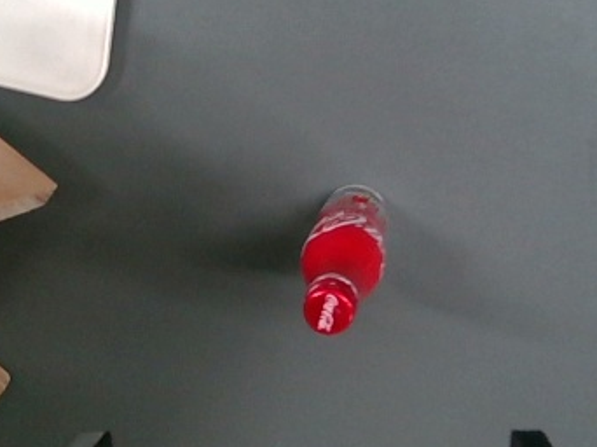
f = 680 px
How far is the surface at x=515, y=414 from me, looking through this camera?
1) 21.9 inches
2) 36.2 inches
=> 1
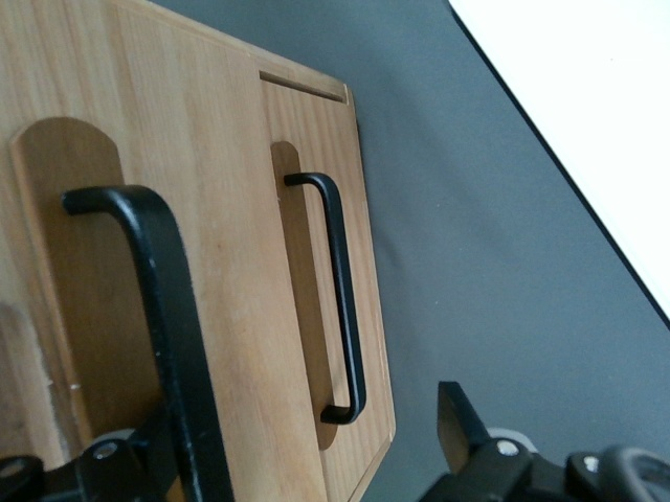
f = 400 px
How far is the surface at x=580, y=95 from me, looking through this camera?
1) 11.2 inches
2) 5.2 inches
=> 1
